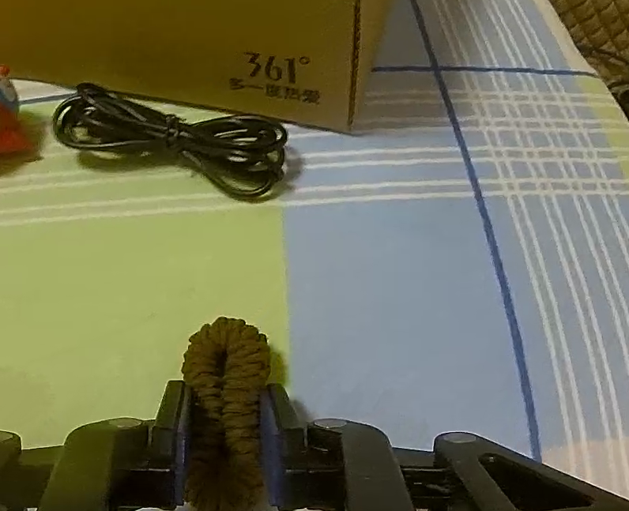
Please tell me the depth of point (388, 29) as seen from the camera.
Approx. 279 millimetres.
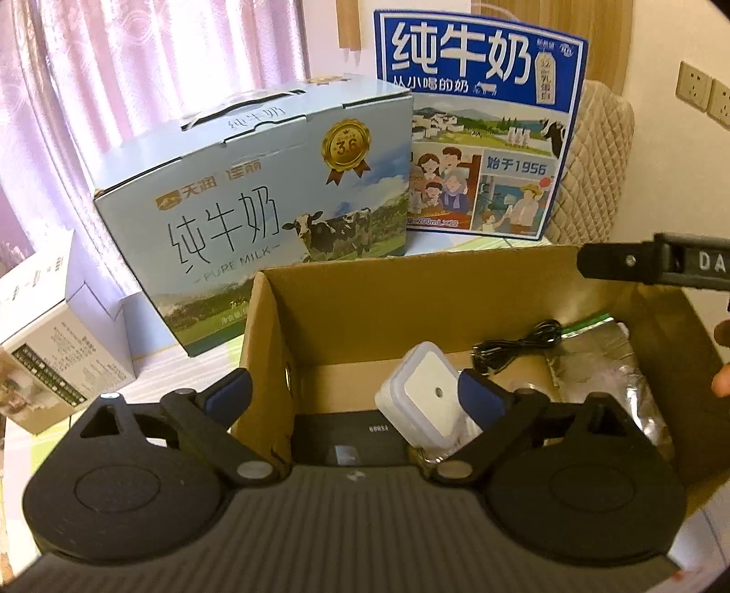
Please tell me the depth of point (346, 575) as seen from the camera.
Approx. 35 millimetres.
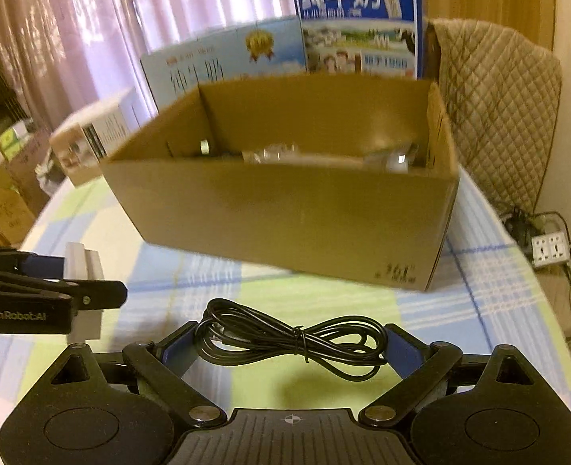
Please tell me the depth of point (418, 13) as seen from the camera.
Approx. 342 millimetres.
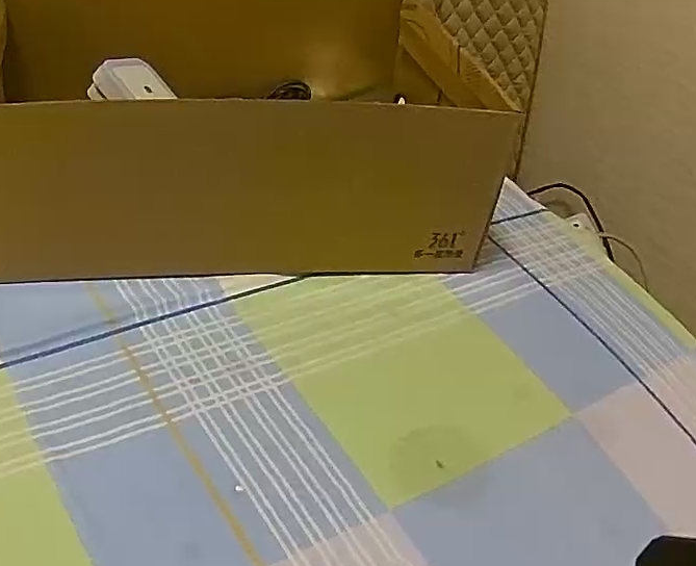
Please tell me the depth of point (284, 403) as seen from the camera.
Approx. 426 millimetres.
